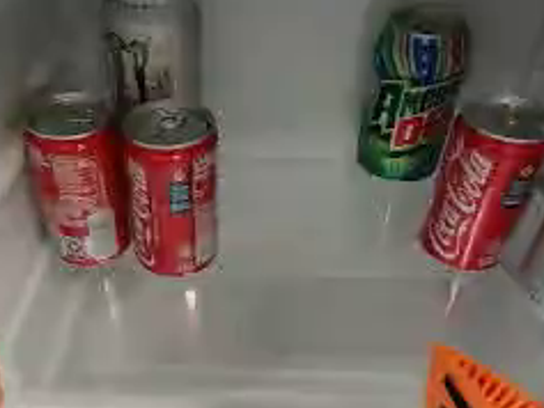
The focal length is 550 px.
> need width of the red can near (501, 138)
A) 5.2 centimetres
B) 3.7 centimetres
A)
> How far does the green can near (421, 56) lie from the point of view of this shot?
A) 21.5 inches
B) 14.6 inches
B)
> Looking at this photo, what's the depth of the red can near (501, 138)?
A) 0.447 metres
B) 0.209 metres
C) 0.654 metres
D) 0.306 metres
D)
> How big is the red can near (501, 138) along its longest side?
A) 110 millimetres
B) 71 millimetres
A)
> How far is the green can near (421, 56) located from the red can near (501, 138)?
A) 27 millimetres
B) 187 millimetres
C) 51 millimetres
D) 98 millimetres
D)
